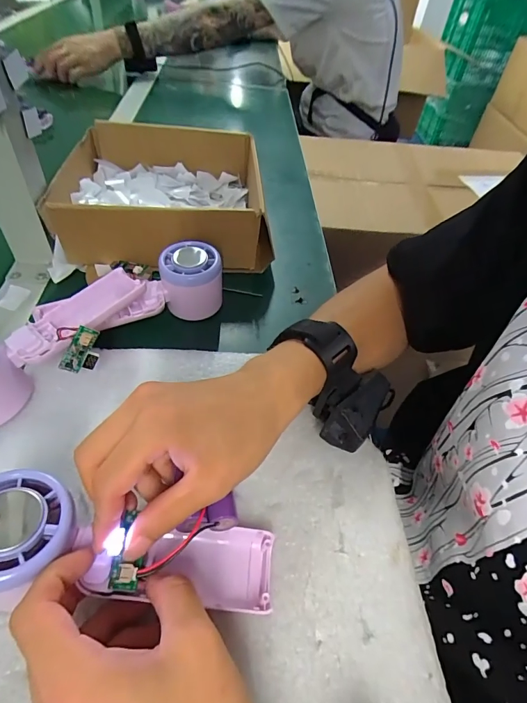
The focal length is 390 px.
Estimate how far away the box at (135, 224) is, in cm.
46.5
